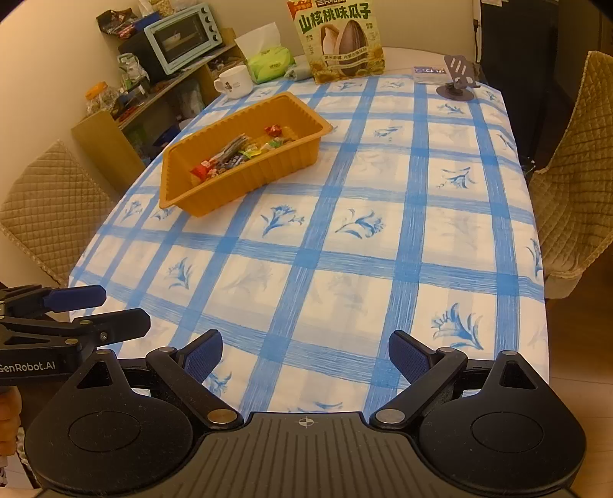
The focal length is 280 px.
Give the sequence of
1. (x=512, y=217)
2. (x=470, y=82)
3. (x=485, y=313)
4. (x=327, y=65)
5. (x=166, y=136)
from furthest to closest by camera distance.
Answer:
(x=166, y=136) > (x=327, y=65) > (x=470, y=82) > (x=512, y=217) > (x=485, y=313)

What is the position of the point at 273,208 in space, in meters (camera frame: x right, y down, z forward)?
(-0.046, -0.081, 0.400)

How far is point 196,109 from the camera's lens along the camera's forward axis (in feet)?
4.124

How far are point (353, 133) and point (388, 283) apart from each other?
0.990 ft

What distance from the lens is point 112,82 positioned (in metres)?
0.961

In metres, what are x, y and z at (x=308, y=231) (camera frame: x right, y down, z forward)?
(0.004, -0.043, 0.360)

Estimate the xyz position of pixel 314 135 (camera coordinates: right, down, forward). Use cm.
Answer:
(1.2, -18.1, 37.1)

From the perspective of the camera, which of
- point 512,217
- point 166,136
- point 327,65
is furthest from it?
point 166,136

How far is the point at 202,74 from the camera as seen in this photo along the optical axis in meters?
1.125

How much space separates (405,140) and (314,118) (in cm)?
15.4

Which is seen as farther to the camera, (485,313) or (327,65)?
(327,65)

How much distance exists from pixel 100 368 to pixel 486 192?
42.6 centimetres

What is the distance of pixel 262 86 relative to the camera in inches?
28.08

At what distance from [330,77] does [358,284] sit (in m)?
0.580

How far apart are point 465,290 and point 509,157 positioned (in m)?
0.272

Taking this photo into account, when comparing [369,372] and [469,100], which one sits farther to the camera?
[469,100]

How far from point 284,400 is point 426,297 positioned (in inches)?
6.94

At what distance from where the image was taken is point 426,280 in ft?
0.940

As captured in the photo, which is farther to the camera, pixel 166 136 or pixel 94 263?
pixel 166 136

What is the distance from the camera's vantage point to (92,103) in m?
0.839

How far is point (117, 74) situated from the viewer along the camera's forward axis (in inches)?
37.91

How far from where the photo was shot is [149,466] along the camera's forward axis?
3.7cm

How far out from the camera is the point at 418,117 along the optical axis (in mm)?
455
